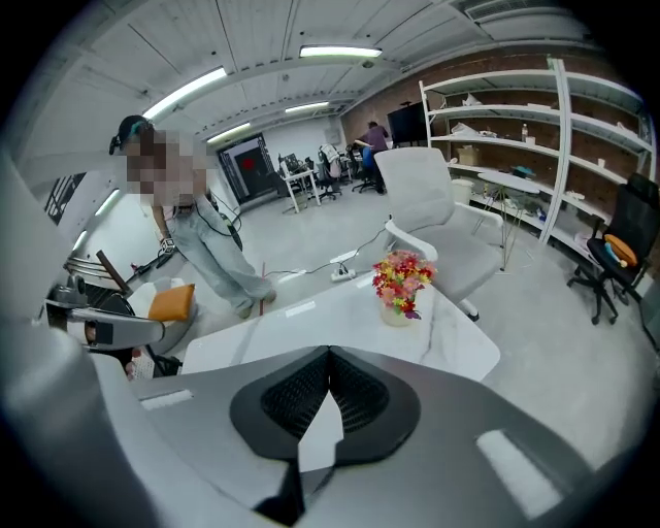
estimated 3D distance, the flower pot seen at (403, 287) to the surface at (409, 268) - 61 millimetres
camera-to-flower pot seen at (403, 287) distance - 311 millimetres
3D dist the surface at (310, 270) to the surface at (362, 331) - 1090 millimetres
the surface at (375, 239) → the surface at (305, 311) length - 1329 millimetres
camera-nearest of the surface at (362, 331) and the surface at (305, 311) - The surface at (362, 331)
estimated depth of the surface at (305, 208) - 3266 millimetres
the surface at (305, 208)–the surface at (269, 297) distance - 2543 millimetres
